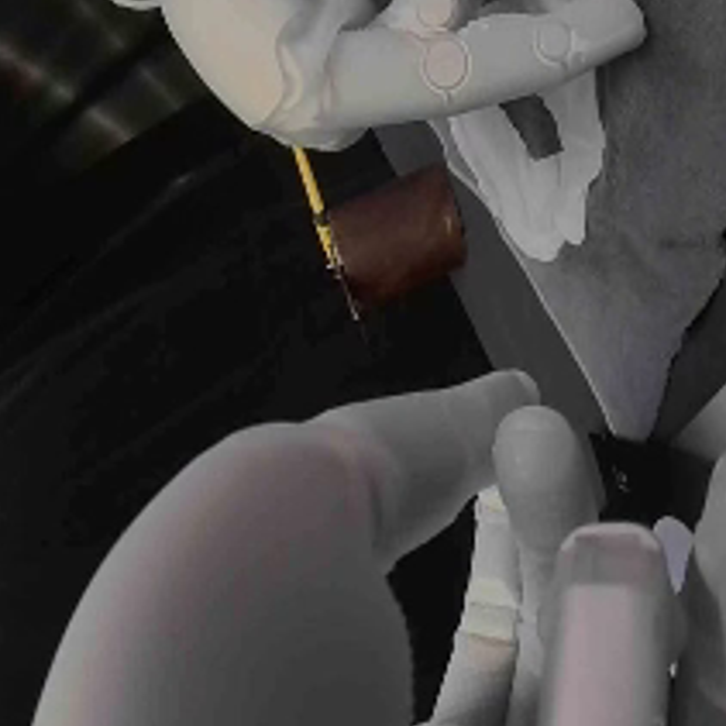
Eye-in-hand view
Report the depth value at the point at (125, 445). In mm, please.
932 millimetres
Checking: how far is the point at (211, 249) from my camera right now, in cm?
108.5 centimetres
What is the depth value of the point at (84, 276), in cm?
113.9 centimetres
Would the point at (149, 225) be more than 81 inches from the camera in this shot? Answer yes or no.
No
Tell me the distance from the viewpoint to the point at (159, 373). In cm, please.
99.2 centimetres
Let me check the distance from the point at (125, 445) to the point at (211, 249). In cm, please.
40.5 centimetres
